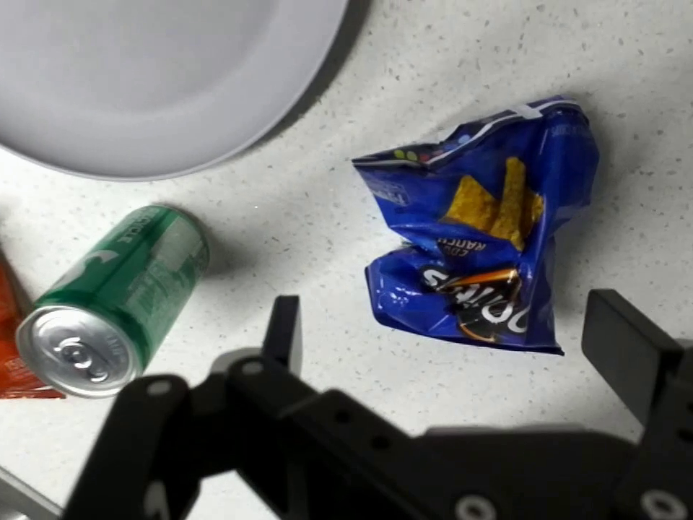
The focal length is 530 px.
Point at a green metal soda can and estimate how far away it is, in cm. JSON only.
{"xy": [126, 288], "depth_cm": 24.0}
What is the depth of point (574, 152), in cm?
22.8
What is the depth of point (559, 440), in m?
0.090
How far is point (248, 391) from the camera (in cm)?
10.4
